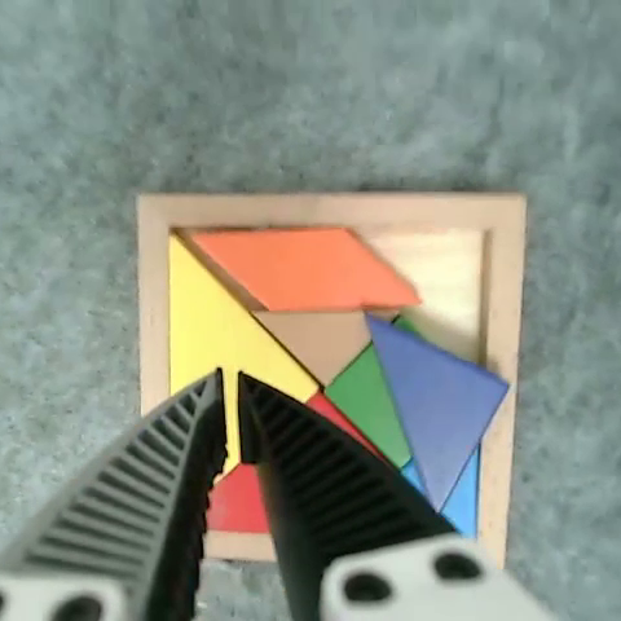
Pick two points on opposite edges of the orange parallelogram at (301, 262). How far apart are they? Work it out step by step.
Real span ≈ 2.6 cm
Edge pixels: (301, 228), (301, 311)
Apparent span = 311 - 228 = 83 px
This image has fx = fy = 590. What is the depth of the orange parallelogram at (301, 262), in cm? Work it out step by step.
Distance from the camera = focal length * real span / apparent span = 590 * 2.6 / 83 = 18.5 cm
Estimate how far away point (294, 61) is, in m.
0.184
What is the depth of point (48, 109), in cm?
19.3
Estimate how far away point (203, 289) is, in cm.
18.4
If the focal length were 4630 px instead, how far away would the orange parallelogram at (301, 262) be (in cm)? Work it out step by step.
Distance from the camera = focal length * real span / apparent span = 4630 * 2.6 / 83 = 145.0 cm
